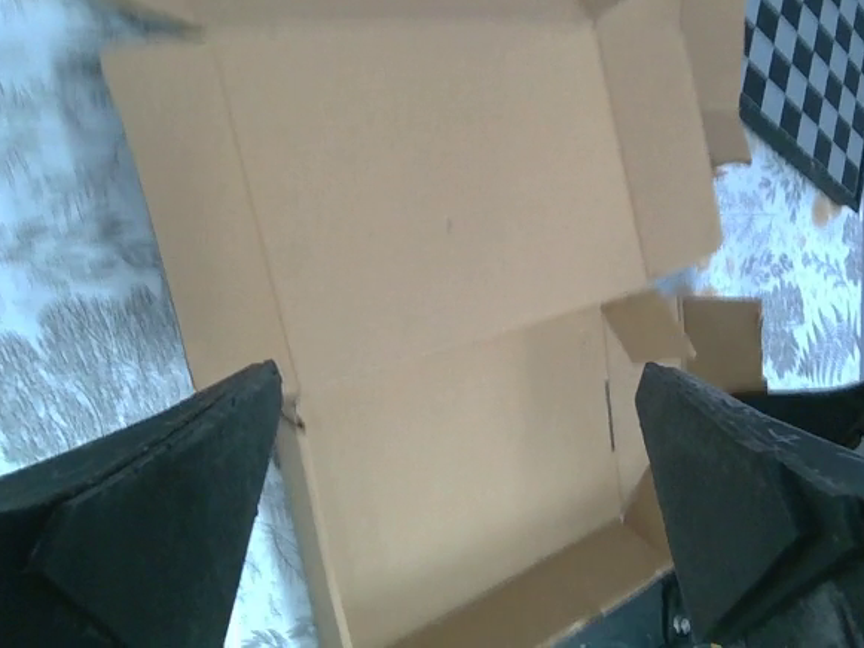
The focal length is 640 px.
The approach depth from the fingertips to the floral cloth located at [9, 347] is about 0.089m.
Horizontally, the floral cloth located at [9, 347] is offset from the gripper to the left.
Compared with the jaws, the cardboard located at [417, 134] is off to the left.
Moving straight along its axis, the tool tip reaches the level of the cardboard located at [417, 134] after 0.215m.
